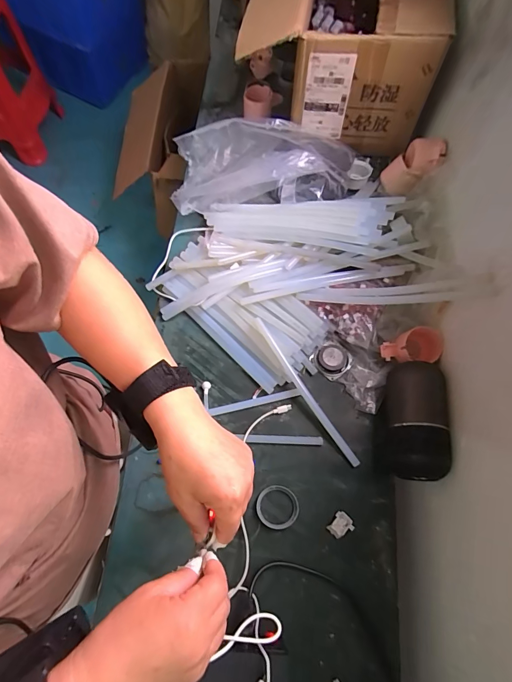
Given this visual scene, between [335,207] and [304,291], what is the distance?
14.7 centimetres

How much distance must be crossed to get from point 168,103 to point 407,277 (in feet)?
3.858

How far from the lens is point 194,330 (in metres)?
0.624

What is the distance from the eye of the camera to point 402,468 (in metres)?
0.505

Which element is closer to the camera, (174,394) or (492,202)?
(174,394)

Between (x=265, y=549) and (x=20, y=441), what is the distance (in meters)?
0.392

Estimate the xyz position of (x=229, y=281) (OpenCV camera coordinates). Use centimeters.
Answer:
(-4.5, -9.1, 61.2)

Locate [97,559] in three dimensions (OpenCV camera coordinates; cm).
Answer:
(-22.5, 31.1, 46.0)

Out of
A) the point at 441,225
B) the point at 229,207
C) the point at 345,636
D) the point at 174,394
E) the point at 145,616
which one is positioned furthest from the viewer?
the point at 229,207

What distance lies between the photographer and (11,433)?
0.189 meters

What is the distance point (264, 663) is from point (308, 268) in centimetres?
54.6

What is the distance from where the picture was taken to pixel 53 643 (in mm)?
224

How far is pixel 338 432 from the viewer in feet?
1.801

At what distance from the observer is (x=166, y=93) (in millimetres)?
1398

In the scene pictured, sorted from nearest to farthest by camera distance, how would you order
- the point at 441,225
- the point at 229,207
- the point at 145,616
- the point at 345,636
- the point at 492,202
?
the point at 145,616 < the point at 345,636 < the point at 492,202 < the point at 441,225 < the point at 229,207

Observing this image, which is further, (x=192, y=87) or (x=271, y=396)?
(x=192, y=87)

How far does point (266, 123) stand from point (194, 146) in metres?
0.144

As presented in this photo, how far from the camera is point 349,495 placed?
51.1cm

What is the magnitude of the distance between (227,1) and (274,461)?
4.242ft

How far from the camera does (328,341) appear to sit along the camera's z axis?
24.10 inches

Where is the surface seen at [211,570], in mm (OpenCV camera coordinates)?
(-35, 185, 265)

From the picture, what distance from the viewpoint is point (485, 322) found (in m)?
0.487

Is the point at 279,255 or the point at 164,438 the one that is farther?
the point at 279,255
